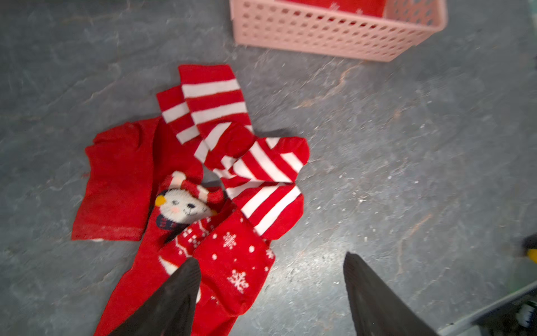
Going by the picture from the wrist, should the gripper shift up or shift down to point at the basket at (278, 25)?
Shift up, then it points at the basket.
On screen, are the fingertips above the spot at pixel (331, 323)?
Yes.
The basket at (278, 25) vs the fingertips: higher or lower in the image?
In the image, the basket at (278, 25) appears higher than the fingertips.
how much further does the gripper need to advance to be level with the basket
8.9 inches from the fingertips.
